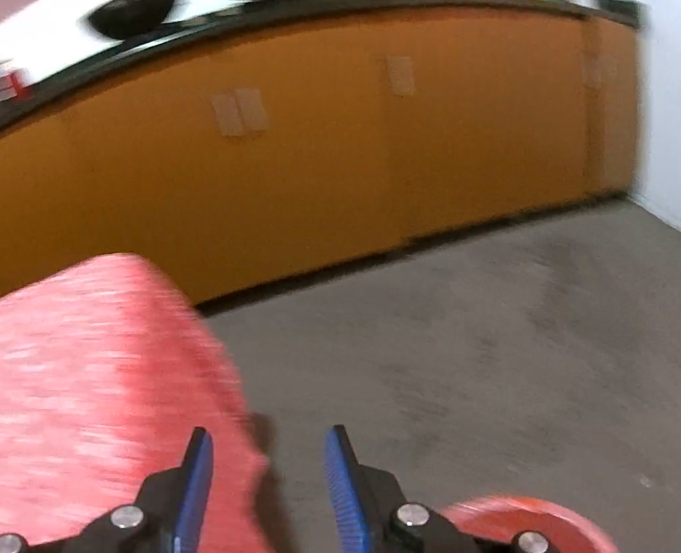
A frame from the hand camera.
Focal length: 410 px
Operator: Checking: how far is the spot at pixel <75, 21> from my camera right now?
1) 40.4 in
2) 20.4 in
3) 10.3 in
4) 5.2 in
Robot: 1
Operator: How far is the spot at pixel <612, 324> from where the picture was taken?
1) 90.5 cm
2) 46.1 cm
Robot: 1
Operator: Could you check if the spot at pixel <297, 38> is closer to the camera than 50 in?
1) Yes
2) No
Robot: 1
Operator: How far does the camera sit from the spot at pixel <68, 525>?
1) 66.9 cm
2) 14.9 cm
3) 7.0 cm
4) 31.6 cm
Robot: 2
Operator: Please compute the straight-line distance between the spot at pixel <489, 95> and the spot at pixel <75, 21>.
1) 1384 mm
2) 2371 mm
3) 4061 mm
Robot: 1
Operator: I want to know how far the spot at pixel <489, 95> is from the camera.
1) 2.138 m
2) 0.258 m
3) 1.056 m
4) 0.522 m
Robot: 3
